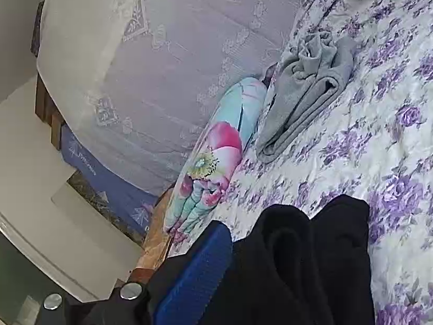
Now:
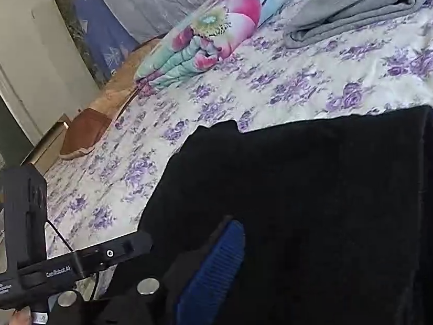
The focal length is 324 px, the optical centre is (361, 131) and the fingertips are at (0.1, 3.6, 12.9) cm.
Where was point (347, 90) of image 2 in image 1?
[300, 190]
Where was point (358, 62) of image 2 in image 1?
[306, 162]
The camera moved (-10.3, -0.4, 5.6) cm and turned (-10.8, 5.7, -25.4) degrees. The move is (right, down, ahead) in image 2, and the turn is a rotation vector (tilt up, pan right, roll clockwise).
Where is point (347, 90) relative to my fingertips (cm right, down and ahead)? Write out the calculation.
In image 1: (300, 190)
Lens distortion: small
Without the rotation = (300, 190) rotated by (10.8, -5.7, 25.4) degrees = (261, 91)
Parallax in x = 261 - 347 = -86 px
Pixels from centre = 261 - 361 = -100 px
Depth = (focal length × move right - pixels from centre × move ahead) / parallax = (324 × (-10.3) - (-100) × 5.6) / (-86) = (-3337.2 - (-560)) / (-86) = -2777.2 / (-86) = 32.3 cm
Right of the camera = (x - centre x) × depth / focal length = (347 - 361) × 32.3 / 324 = -1.4 cm
Down from the camera = (y - centre y) × depth / focal length = (90 - 131) × 32.3 / 324 = -4.1 cm
Offset = (right, down, depth) - fingertips = (-1.4, -4.1, 32.3) - (0.1, 3.6, 12.9) = (-1.5, -7.7, 19.4) cm
Would closing now pinch that exact spot? no
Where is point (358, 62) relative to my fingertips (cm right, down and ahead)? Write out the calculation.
In image 1: (306, 162)
Lens distortion: small
Without the rotation = (306, 162) rotated by (10.8, -5.7, 25.4) degrees = (278, 68)
Parallax in x = 278 - 358 = -80 px
Pixels from centre = 278 - 361 = -83 px
Depth = (focal length × move right - pixels from centre × move ahead) / parallax = (324 × (-10.3) - (-83) × 5.6) / (-80) = (-3337.2 - (-464.8)) / (-80) = -2872.4 / (-80) = 35.9 cm
Right of the camera = (x - centre x) × depth / focal length = (358 - 361) × 35.9 / 324 = -0.3 cm
Down from the camera = (y - centre y) × depth / focal length = (62 - 131) × 35.9 / 324 = -7.6 cm
Offset = (right, down, depth) - fingertips = (-0.3, -7.6, 35.9) - (0.1, 3.6, 12.9) = (-0.4, -11.2, 23.0) cm
Would closing now pinch that exact spot? no
